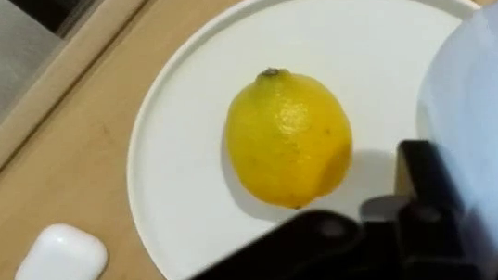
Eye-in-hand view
Prompt: How far does the round plate at column 351, row 29 lie from the point of view of this shot?
Response: 37.4 centimetres

Prompt: How far does the lemon at column 289, row 137 lie from the point of view of this shot?
Response: 34.0 centimetres

Prompt: The lemon at column 289, row 137 width?
Response: 6.5 centimetres

